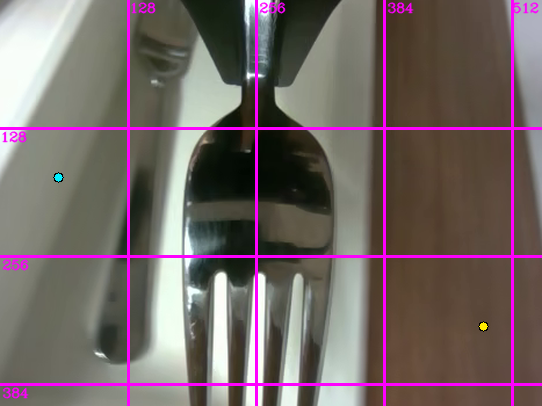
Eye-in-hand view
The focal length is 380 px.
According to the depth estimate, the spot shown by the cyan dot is one hundred forty-six millimetres from the camera.
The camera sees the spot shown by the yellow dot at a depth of two hundred thirty-two millimetres.
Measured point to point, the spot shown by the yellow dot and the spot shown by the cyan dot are two hundred forty-six millimetres apart.
